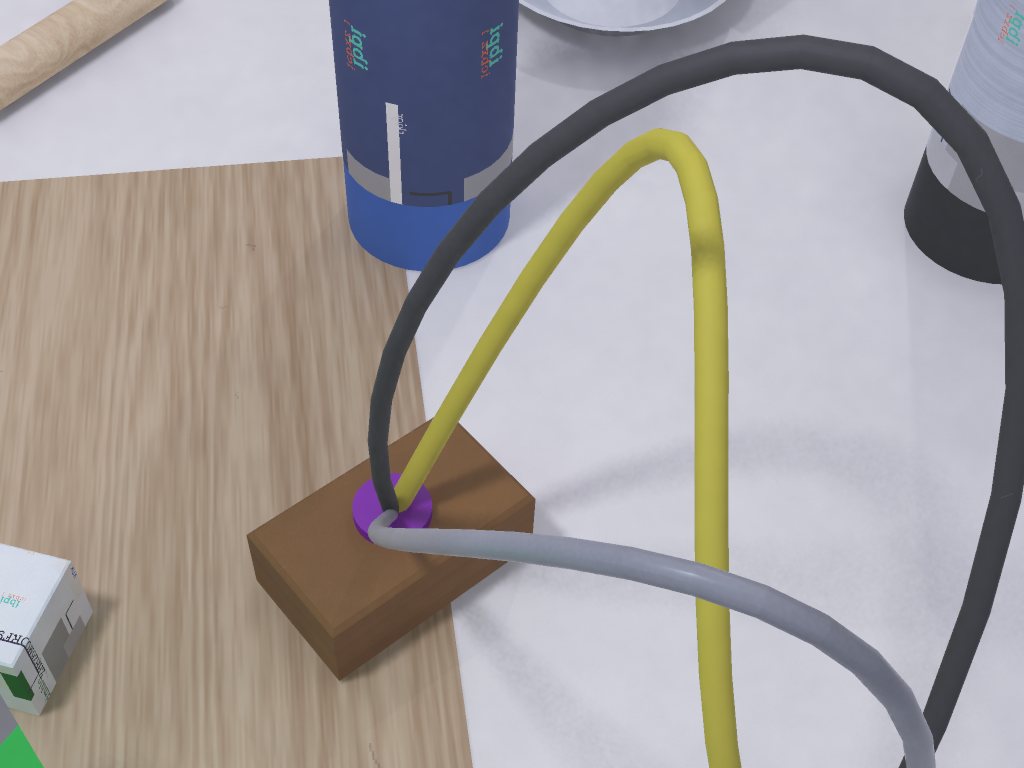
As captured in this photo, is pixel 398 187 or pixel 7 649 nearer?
pixel 7 649

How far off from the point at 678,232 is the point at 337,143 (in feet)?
0.571

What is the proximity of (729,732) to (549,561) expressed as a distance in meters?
0.147

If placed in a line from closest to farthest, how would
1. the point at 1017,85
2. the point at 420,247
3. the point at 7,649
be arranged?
the point at 7,649, the point at 1017,85, the point at 420,247

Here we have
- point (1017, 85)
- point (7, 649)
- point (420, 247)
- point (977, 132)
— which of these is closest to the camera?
point (977, 132)

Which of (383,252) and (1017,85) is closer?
(1017,85)

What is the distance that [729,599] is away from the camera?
0.175 meters

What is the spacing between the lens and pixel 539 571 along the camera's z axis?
508mm

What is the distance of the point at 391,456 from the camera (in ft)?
1.625

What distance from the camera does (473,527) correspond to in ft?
1.564

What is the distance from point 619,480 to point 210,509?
162 mm

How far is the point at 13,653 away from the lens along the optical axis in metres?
0.438

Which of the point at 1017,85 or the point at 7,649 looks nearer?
the point at 7,649

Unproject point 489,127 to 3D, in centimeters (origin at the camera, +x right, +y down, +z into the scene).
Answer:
(-0.9, -10.7, 55.4)

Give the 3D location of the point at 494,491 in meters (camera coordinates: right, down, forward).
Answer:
(-0.006, 0.039, 0.487)

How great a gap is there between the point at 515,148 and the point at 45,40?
9.45 inches

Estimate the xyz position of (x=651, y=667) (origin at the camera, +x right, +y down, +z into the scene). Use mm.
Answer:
(51, 103, 484)

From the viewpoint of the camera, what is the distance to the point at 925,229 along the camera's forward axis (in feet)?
2.019

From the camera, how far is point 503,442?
0.546 meters

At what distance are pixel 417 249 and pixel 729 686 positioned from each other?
0.320 meters

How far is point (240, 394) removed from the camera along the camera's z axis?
55.6cm

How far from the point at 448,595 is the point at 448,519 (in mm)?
31

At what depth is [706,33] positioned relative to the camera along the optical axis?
2.376 ft
